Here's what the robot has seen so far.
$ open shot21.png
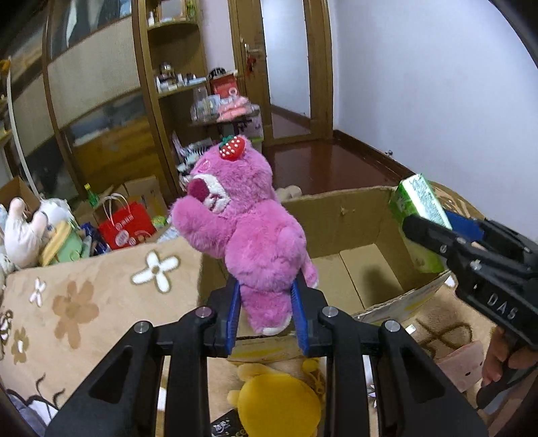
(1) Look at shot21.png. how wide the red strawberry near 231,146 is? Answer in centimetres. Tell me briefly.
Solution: My estimate is 1.5 centimeters.
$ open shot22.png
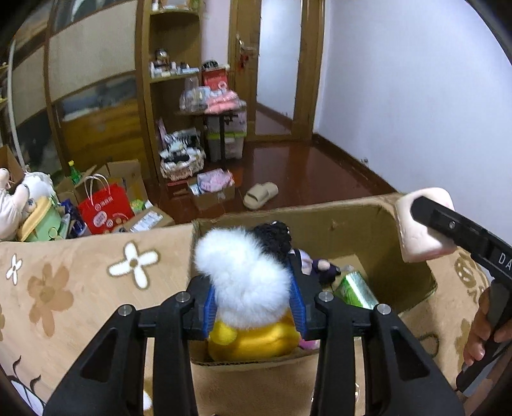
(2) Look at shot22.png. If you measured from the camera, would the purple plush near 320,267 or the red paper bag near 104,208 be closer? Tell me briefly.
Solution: That would be the purple plush.
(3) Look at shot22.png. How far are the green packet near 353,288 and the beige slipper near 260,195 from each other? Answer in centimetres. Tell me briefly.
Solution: Roughly 88.0 centimeters.
